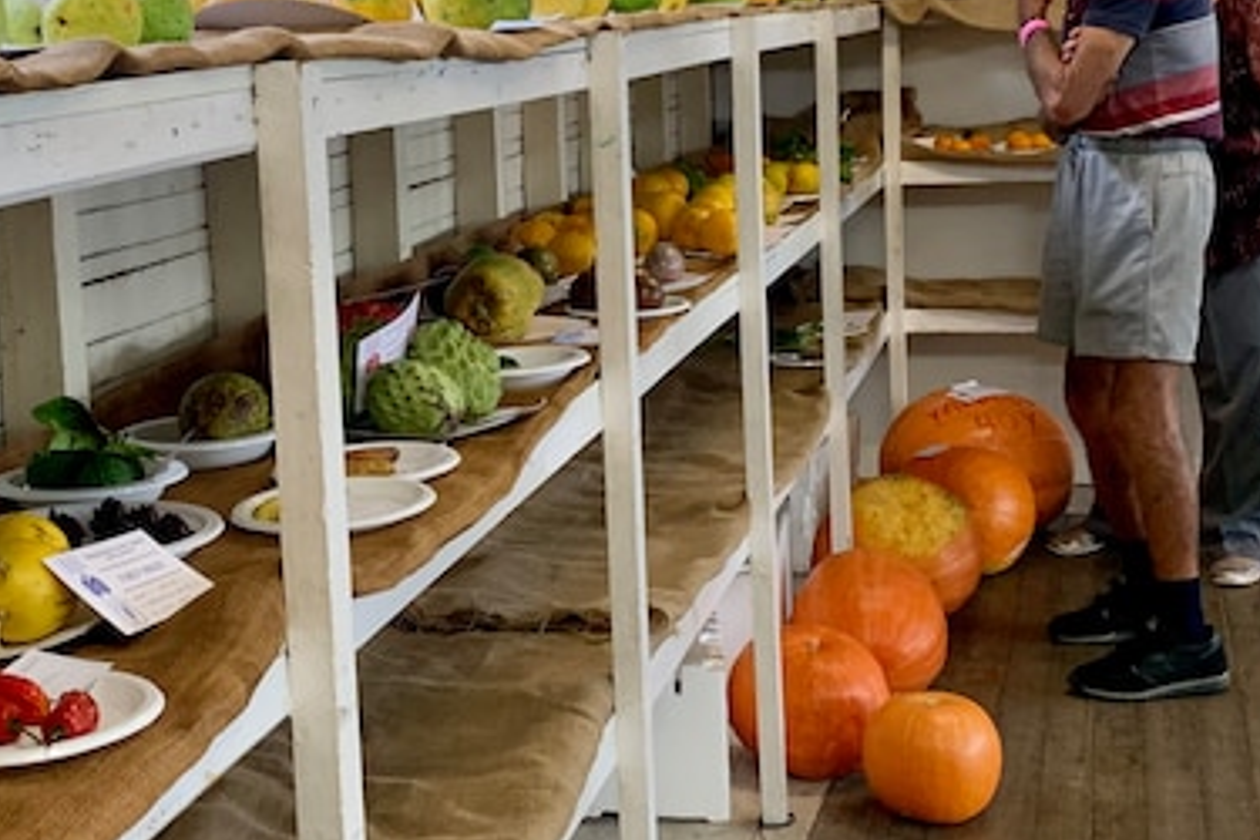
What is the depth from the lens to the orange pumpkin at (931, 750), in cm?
404.3
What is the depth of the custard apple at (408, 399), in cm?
285.4
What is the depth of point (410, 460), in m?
2.697
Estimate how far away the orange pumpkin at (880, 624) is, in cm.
468.0
